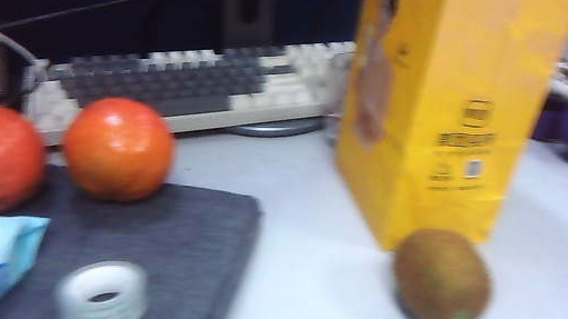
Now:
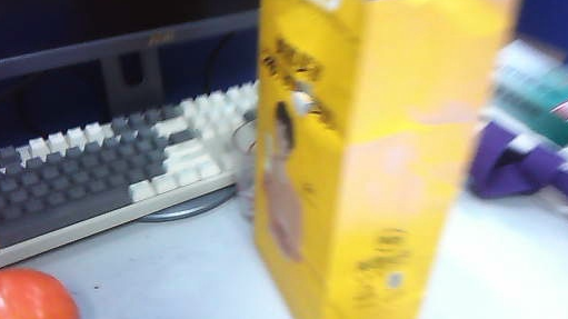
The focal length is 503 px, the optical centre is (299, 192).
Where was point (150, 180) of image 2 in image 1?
[250, 95]
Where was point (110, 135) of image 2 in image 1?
[221, 59]
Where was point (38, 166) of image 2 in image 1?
[157, 70]
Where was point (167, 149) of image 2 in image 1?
[268, 76]
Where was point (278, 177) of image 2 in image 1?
[373, 58]
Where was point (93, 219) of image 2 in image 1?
[195, 115]
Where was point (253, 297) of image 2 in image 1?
[328, 196]
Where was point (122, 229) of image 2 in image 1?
[217, 135]
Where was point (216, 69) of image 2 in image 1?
[322, 24]
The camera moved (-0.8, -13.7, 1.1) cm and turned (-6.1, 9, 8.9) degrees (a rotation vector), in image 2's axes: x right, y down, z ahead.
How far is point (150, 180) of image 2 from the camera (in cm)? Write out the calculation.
Same point in image 1: (250, 95)
Lens distortion: small
With the camera's turn undone = (250, 95) rotated by (6.1, -9, -8.9) degrees = (146, 50)
Disparity in y = 50 − 180 = -130 px
Pixels from centre = 50 − 192 = -142 px
Depth = (focal length × move down − pixels from centre × move ahead) ÷ disparity = (503 × (-13.7) − (-142) × 1.1) ÷ (-130) = (-6891.1 − (-156.2)) ÷ (-130) = -6734.9 ÷ (-130) = 51.8 cm
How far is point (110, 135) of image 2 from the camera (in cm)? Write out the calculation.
Same point in image 1: (221, 59)
Lens distortion: small
With the camera's turn undone = (221, 59) rotated by (6.1, -9, -8.9) degrees = (107, 14)
Disparity in y = 14 − 135 = -121 px
Pixels from centre = 14 − 192 = -178 px
Depth = (focal length × move down − pixels from centre × move ahead) ÷ disparity = (503 × (-13.7) − (-178) × 1.1) ÷ (-121) = (-6891.1 − (-195.8)) ÷ (-121) = -6695.3 ÷ (-121) = 55.3 cm
